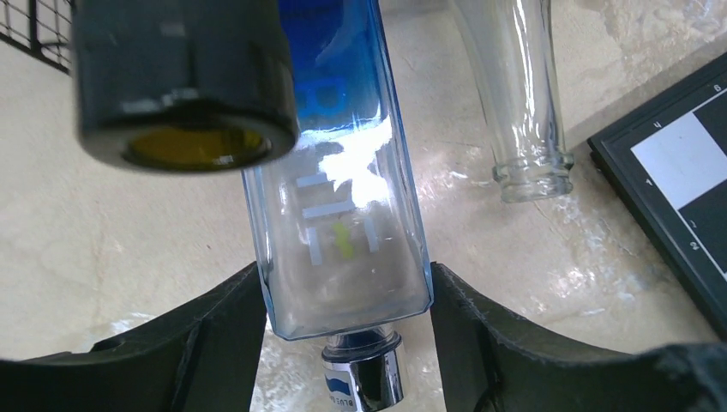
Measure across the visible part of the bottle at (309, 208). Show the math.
Real size ≈ 5.9 cm
Opposite edges: (251, 219), (414, 189)
Apparent size = sqrt((414 - 251)^2 + (219 - 189)^2) = 166 px
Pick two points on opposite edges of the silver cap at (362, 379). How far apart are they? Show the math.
Real size ≈ 3.1 cm
Opposite edges: (327, 388), (405, 369)
Apparent size = sqrt((405 - 327)^2 + (388 - 369)^2) = 80 px
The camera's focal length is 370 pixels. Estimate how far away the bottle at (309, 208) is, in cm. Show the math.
Depth = focal length * real size / apparent size = 370 * 5.9 / 166 = 13.2 cm
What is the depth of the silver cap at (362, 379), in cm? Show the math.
Depth = focal length * real size / apparent size = 370 * 3.1 / 80 = 14.3 cm
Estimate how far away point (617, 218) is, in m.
0.194
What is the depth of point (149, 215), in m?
0.201
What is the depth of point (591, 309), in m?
0.190
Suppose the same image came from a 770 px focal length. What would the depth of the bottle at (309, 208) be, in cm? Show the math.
Depth = focal length * real size / apparent size = 770 * 5.9 / 166 = 27.4 cm
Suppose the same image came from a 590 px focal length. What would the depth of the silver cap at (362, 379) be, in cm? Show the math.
Depth = focal length * real size / apparent size = 590 * 3.1 / 80 = 22.9 cm
